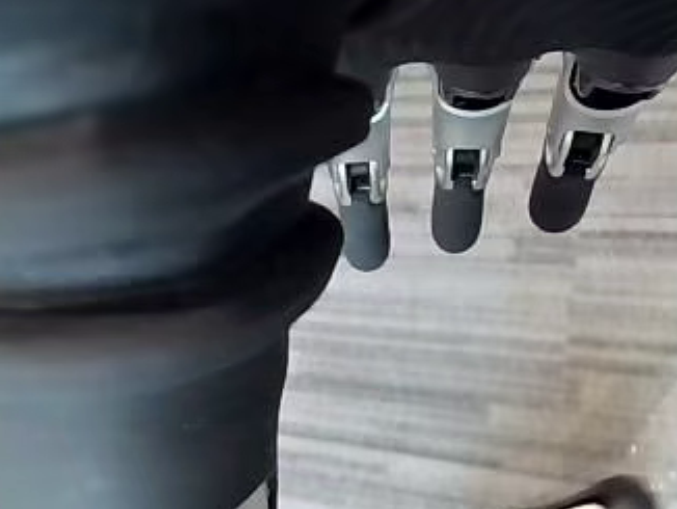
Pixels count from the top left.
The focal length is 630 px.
Which is the far one, pixel (x=256, y=483) or pixel (x=389, y=499)? Answer in JSON.
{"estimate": "pixel (x=389, y=499)"}
Say how far pixel (x=389, y=499) is from pixel (x=543, y=256). (Unit: inches) Answer in JSON.
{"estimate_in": 10.8}
Estimate the camera's range to pixel (x=67, y=127). (Unit: inches) Answer in JSON.
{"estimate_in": 1.9}
Tell me the distance between the camera and pixel (x=543, y=256). (Unit: inches) Answer in JSON.
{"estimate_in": 22.7}
